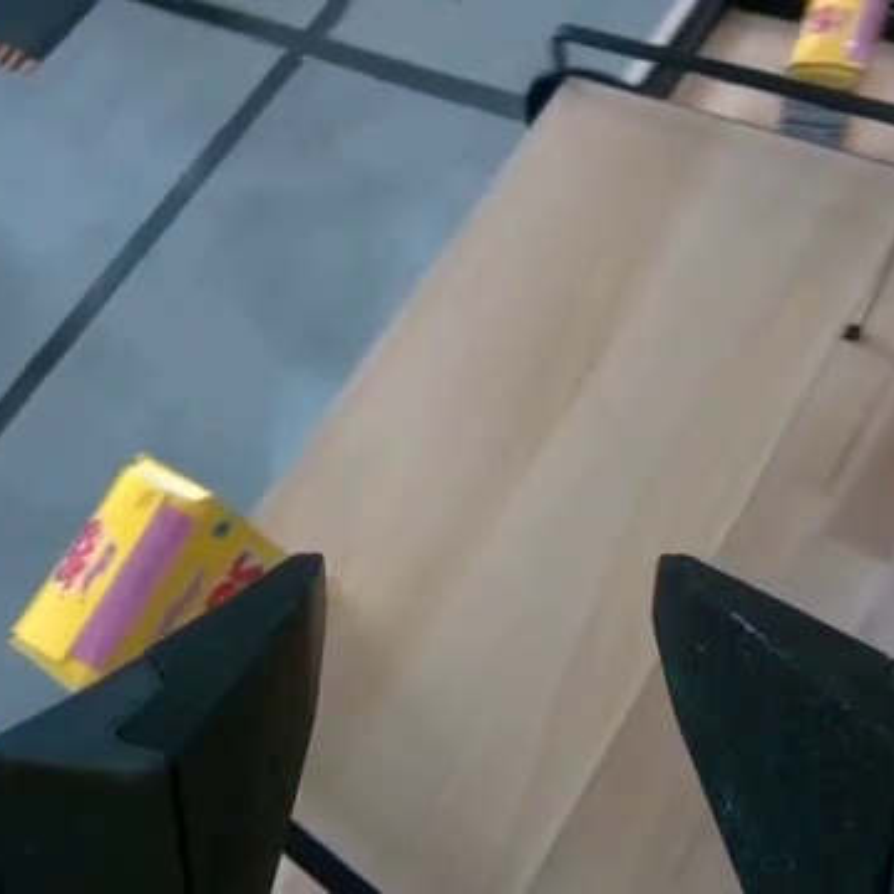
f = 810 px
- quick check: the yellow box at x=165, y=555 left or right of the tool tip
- Left
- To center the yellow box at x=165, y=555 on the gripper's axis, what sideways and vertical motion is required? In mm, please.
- Left 94mm; down 62mm
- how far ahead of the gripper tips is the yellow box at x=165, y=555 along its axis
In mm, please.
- Around 131mm
